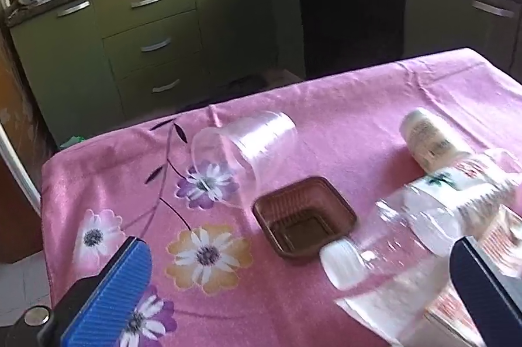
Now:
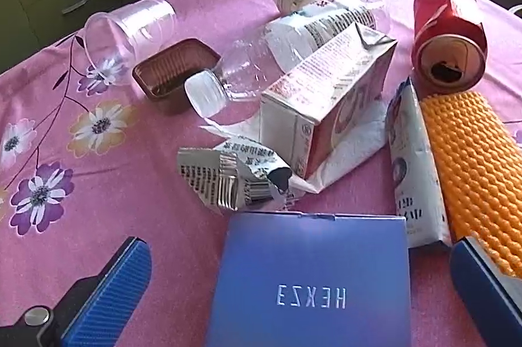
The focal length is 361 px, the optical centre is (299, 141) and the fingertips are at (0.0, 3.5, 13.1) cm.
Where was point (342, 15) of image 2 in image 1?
[491, 194]
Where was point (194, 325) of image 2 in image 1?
out of view
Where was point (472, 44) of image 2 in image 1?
out of view
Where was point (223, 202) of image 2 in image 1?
out of view
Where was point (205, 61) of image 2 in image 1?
[331, 205]
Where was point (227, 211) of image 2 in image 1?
out of view
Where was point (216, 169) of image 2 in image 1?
out of view
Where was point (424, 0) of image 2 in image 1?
out of view
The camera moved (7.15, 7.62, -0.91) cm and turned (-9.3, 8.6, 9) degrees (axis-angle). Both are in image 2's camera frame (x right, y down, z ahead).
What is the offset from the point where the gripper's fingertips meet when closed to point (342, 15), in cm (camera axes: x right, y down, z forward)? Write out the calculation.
Match in image 1: (491, 194)
Lens distortion: too large to triangulate
Depth ~ 26.3 cm
Right of the camera ~ 3.2 cm
Down from the camera ~ -9.7 cm
From the fingertips = (right, down, depth) - fingertips = (3.2, -9.7, 26.3) - (0.0, 3.5, 13.1) = (3.2, -13.2, 13.2) cm
Between the fingers? no
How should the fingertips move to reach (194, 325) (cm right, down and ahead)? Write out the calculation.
Match in image 1: out of view, so can't triangulate
Depth ~ 17.0 cm
Right of the camera ~ -5.7 cm
Down from the camera ~ 9.9 cm
From the fingertips = (right, down, depth) - fingertips = (-5.7, 9.9, 17.0) - (0.0, 3.5, 13.1) = (-5.7, 6.4, 3.9) cm
Between the fingers? no
